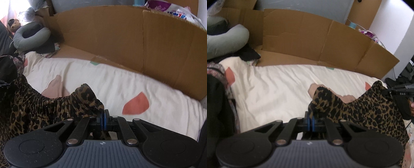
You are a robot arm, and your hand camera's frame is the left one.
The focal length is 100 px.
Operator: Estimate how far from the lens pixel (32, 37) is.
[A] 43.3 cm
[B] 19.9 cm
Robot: A
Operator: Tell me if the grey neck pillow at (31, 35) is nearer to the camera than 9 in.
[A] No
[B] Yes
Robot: A
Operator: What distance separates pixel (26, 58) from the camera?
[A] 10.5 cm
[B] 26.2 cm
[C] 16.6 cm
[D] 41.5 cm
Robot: D
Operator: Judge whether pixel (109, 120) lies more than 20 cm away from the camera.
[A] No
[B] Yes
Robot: A
